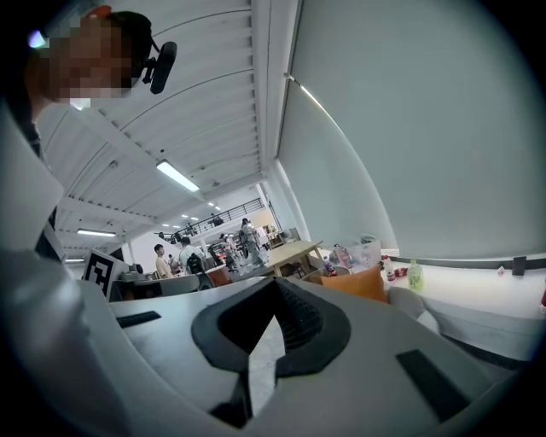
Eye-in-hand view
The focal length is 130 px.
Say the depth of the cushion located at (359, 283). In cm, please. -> 63
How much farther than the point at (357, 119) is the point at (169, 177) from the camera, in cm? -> 108
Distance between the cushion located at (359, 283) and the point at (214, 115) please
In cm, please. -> 244
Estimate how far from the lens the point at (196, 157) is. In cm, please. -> 213
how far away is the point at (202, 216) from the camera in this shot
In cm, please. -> 511
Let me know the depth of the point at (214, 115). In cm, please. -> 150
